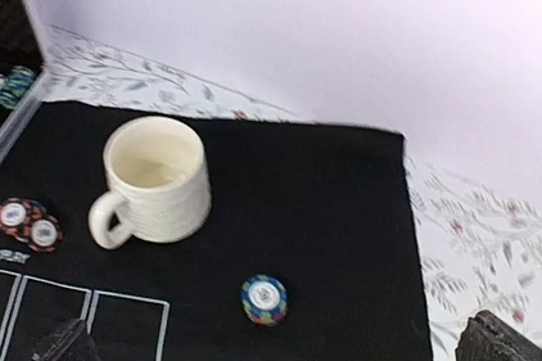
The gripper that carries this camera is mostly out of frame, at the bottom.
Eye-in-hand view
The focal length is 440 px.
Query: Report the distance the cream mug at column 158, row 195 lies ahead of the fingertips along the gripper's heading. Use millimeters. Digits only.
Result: 244
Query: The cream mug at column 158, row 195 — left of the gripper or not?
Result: Yep
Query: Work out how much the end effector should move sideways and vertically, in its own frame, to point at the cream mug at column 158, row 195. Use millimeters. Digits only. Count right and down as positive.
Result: (-100, 127)
